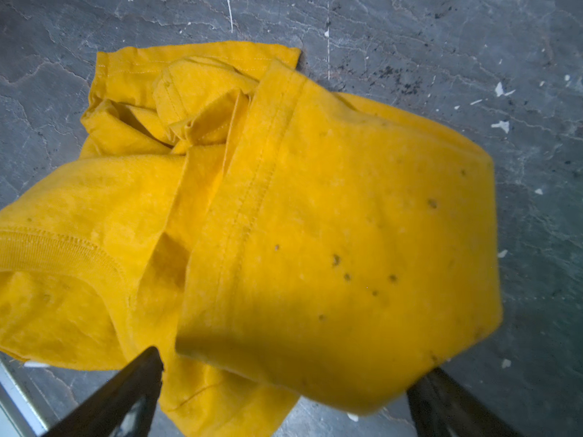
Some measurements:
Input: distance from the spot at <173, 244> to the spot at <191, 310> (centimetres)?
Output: 4.0
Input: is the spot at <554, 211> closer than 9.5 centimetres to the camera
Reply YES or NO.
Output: NO
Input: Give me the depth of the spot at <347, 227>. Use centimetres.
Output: 9.3
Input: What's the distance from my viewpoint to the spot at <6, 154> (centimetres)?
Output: 20.6
